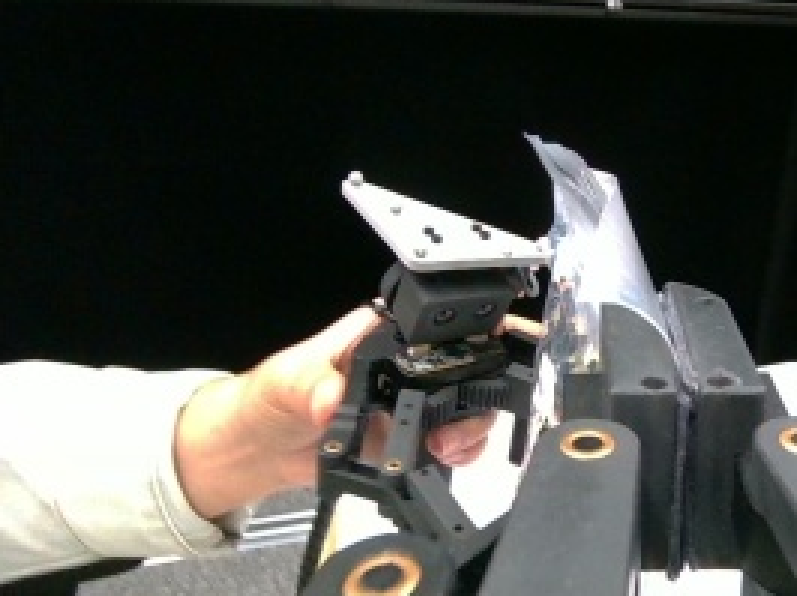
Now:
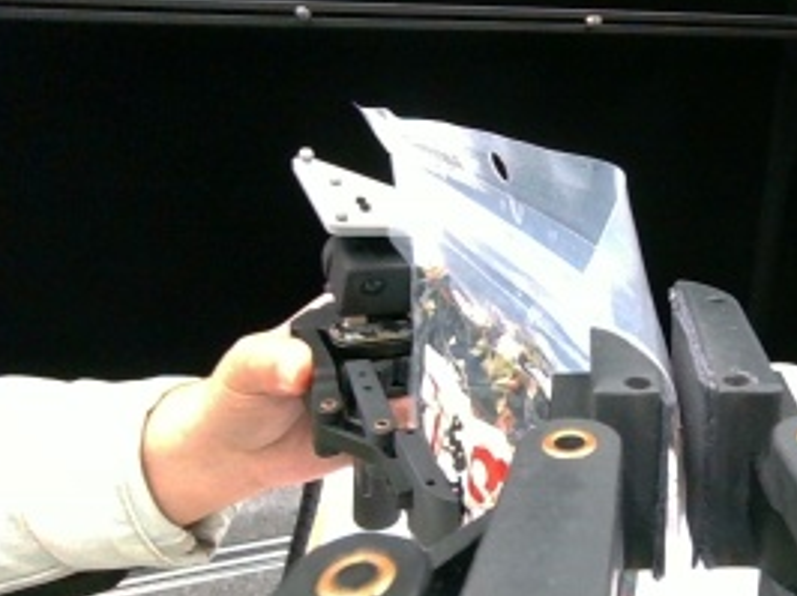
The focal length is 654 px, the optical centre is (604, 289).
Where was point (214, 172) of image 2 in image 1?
[231, 151]
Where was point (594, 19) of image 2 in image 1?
[615, 4]
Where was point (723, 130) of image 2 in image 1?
[742, 119]
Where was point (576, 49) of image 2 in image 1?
[595, 34]
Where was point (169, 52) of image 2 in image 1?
[187, 30]
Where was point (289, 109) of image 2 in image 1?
[306, 89]
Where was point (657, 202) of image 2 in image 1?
[673, 190]
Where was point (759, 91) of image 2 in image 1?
[779, 80]
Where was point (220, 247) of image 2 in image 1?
[236, 226]
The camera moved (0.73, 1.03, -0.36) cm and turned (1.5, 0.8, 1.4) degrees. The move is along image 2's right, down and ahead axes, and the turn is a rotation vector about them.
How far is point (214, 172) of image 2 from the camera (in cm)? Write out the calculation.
Match in image 1: (231, 151)
Lens distortion: small
With the camera's turn undone = (231, 151) rotated by (-1.5, -0.8, -1.4) degrees = (218, 177)
Disparity in y = 177 - 172 = 5 px, too small to triangulate
Depth: about 103.9 cm
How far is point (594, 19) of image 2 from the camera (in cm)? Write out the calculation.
Match in image 1: (615, 4)
Lens distortion: small
With the camera's turn undone = (615, 4) rotated by (-1.5, -0.8, -1.4) degrees = (599, 24)
Disparity in x = 599 - 594 = 5 px, too small to triangulate
Depth: about 111.2 cm
